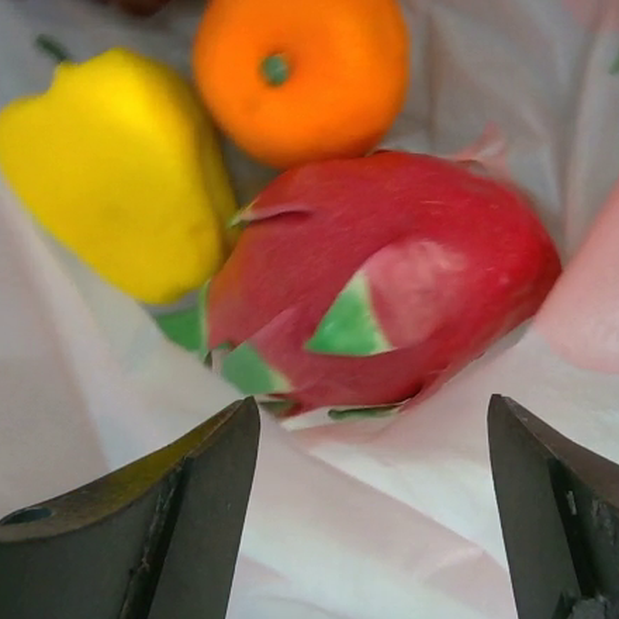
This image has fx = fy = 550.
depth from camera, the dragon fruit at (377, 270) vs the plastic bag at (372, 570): closer
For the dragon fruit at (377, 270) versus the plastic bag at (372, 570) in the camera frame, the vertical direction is up.
